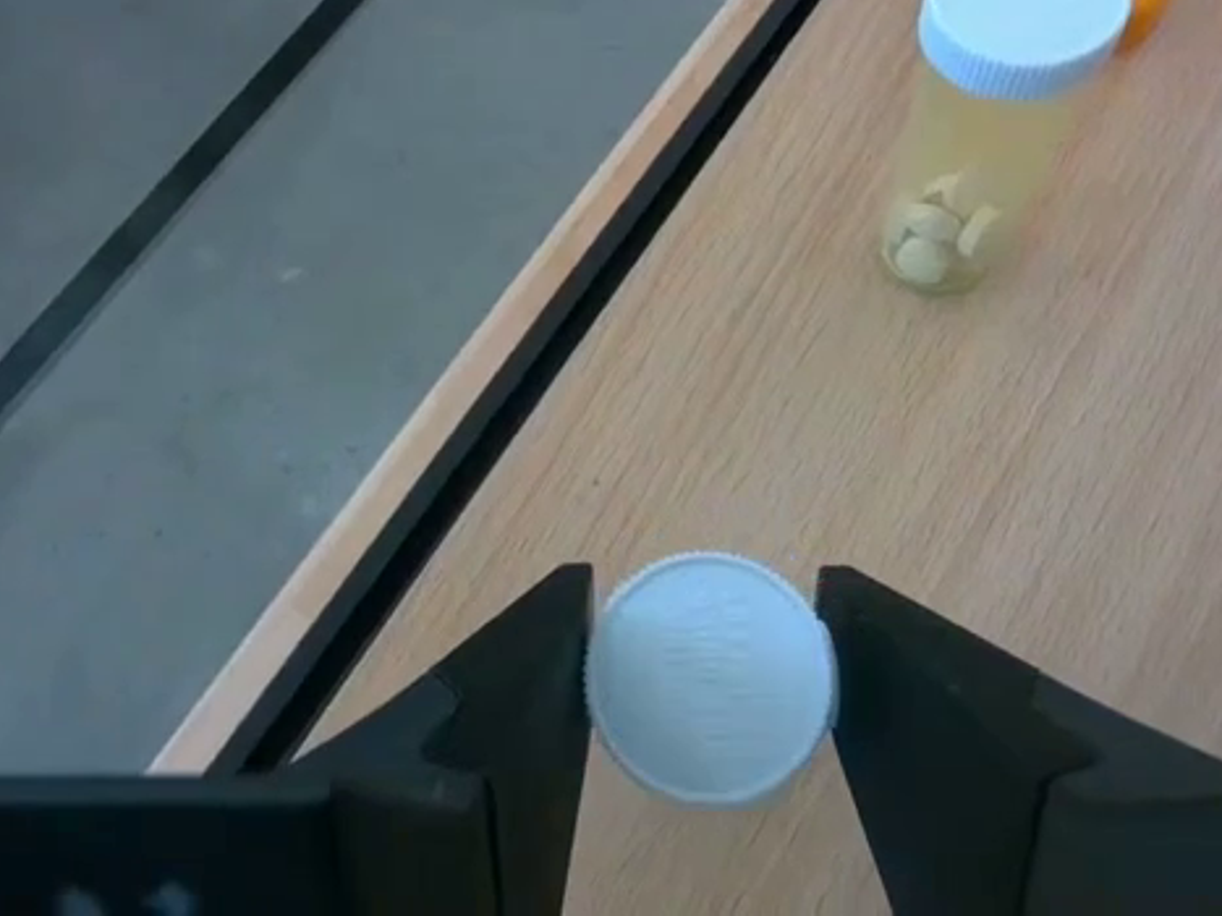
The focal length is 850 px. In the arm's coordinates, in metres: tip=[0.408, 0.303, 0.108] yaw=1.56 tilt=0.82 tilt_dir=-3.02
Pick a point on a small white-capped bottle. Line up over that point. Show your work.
Small white-capped bottle: at (707, 679)
Where the gripper would land: (709, 600)
Gap right in the image ≈ 0.001 m
Gap up in the image ≈ -0.014 m
Image right, in the arm's axes = (cos(yaw), sin(yaw)) = (cos(1.56), sin(1.56)) = (0.011, 1.000)
Image up, in the arm's axes = (-sin(yaw), cos(yaw)) = (-1.000, 0.011)
Move = gap right × image right + gap up × image up = 0.001 × (0.011, 1.000) + (-0.014) × (-1.000, 0.011) = (0.014, 0.001) m
Goal = tip + move = (0.408, 0.303) + (0.014, 0.001) = (0.422, 0.304) m
Distance to move = √(0.014² + 0.001²) = 0.014 m
Lined up before the move (within 0.02 m)? 0.014 < 0.02, so yes
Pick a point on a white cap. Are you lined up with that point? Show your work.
White cap: at (1024, 22)
Where the gripper would land: (709, 600)
Gap right in the image ≈ 0.047 m
Gap up in the image ≈ 0.069 m
Image right, in the arm's axes = (cos(yaw), sin(yaw)) = (cos(1.56), sin(1.56)) = (0.011, 1.000)
Image up, in the arm's axes = (-sin(yaw), cos(yaw)) = (-1.000, 0.011)
Move = gap right × image right + gap up × image up = 0.047 × (0.011, 1.000) + 0.069 × (-1.000, 0.011) = (-0.068, 0.048) m
Goal = tip + move = (0.408, 0.303) + (-0.068, 0.048) = (0.340, 0.351) m
Distance to move = √((-0.068)² + 0.048²) = 0.083 m
Lined up (within 0.02 m)? 0.083 ≥ 0.02, so no
